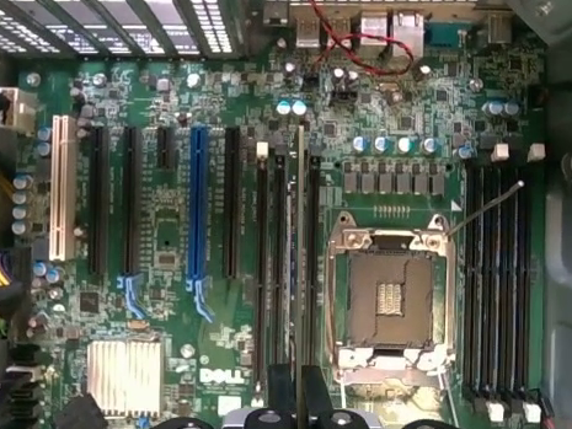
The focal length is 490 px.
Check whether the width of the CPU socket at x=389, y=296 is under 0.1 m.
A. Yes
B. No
A
